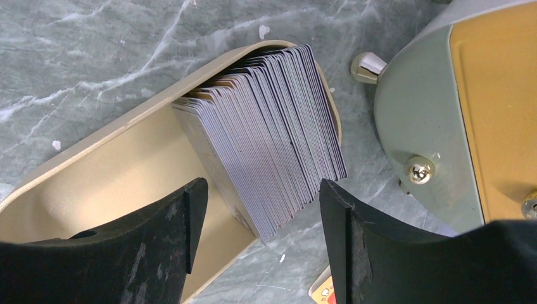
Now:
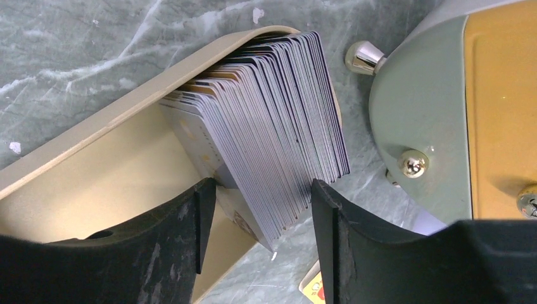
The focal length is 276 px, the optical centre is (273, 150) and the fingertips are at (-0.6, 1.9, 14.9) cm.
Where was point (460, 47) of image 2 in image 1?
[448, 54]
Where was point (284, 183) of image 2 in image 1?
[278, 183]
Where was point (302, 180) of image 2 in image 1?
[296, 180]
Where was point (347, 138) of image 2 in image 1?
[355, 145]
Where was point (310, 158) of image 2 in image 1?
[304, 159]
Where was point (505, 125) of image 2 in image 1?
[501, 129]
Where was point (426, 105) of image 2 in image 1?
[425, 111]
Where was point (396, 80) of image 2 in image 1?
[395, 88]
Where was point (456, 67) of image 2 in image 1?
[448, 73]
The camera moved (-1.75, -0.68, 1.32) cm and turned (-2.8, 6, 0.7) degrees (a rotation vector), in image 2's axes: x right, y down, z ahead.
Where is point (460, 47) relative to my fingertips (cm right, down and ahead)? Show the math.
Match in image 1: (448, 54)
Lens distortion: small
With the camera's turn undone = (448, 54) rotated by (2.8, -6, -0.7) degrees = (411, 43)
Disparity in x = 411 - 460 = -49 px
Pixels from centre = 411 - 273 = 138 px
Depth = (focal length * move right - pixels from centre * move ahead) / disparity = (276 * (-1.75) - 138 * 1.32) / (-49) = (-483 - 182.16) / (-49) = -665.16 / (-49) = 13.6 cm
Right of the camera ~ 9.4 cm
Down from the camera ~ -5.2 cm
From the fingertips = (right, down, depth) - fingertips = (9.4, -5.2, 13.6) - (-0.6, 1.9, 14.9) = (10.0, -7.1, -1.3) cm
If I closed now, would that point be between the fingertips? no
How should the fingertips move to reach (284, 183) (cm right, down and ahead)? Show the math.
Match in image 1: (278, 183)
Lens distortion: small
With the camera's turn undone = (278, 183) rotated by (2.8, -6, -0.7) degrees = (249, 170)
Disparity in x = 249 - 284 = -35 px
Pixels from centre = 249 - 273 = -24 px
Depth = (focal length * move right - pixels from centre * move ahead) / disparity = (276 * (-1.75) - (-24) * 1.32) / (-35) = (-483 - (-31.68)) / (-35) = -451.32 / (-35) = 12.9 cm
Right of the camera = (x - centre x) * depth / focal length = (284 - 273) * 12.9 / 276 = 0.5 cm
Down from the camera = (y - centre y) * depth / focal length = (183 - 150) * 12.9 / 276 = 1.5 cm
From the fingertips = (right, down, depth) - fingertips = (0.5, 1.5, 12.9) - (-0.6, 1.9, 14.9) = (1.1, -0.4, -2.0) cm
If I closed now, would that point be between the fingertips? maybe
